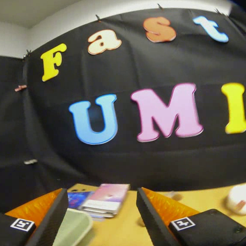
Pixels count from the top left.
The real-world distance between the spot at pixel <177, 159> and the wooden table at pixel <128, 231> is approximately 50 centimeters.
Of the spot at pixel <121, 197> and the wooden table at pixel <128, 231>, the one with the larger depth is the spot at pixel <121, 197>.
Between the spot at pixel <216, 179> and the spot at pixel <69, 114>, the one that comes first in depth is the spot at pixel <216, 179>.
Seen from the camera, the spot at pixel <142, 126> lies at a depth of 79 centimeters.
The range from the camera to the spot at pixel <21, 135> is 97 centimeters.
The spot at pixel <134, 61> appears at a camera distance of 79 centimeters.
